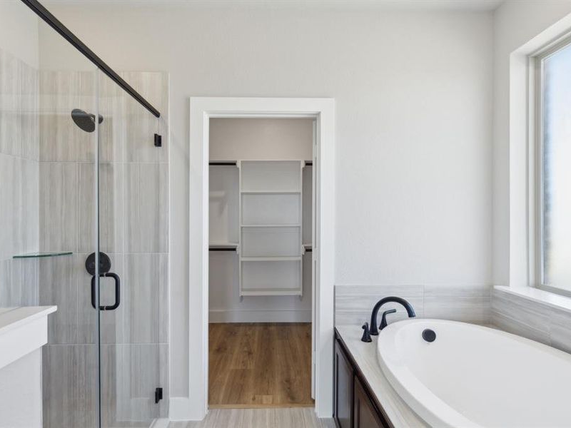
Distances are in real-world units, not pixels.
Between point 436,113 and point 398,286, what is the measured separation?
46.7 inches

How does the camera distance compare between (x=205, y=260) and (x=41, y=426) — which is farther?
(x=205, y=260)

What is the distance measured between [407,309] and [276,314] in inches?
88.6

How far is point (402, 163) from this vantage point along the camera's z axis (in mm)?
2283

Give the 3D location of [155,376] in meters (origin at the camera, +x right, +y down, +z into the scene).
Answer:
(-0.82, 1.02, 2.11)

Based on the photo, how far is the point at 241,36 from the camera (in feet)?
7.29

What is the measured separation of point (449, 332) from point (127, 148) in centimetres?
210

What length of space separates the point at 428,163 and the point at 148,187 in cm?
182

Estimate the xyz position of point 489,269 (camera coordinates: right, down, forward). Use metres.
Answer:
(1.39, 0.38, 2.32)

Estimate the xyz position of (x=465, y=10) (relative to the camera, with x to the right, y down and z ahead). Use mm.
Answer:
(1194, -1351, 2266)

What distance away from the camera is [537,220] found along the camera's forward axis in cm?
215

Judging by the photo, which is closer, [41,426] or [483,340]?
[41,426]

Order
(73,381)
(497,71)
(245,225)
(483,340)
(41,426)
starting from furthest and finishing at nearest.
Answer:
(245,225) > (497,71) > (483,340) > (73,381) > (41,426)

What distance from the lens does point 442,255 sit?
231 cm

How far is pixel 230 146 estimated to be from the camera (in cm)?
388

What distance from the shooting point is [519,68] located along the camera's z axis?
2161 mm

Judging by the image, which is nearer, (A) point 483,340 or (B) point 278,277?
(A) point 483,340

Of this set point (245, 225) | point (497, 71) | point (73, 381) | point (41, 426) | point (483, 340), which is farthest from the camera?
point (245, 225)

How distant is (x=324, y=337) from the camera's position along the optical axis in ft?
7.33

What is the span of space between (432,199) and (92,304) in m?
2.06

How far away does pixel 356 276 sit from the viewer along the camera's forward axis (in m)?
2.28

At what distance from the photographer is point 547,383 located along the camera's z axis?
161 centimetres

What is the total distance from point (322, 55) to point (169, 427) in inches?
102
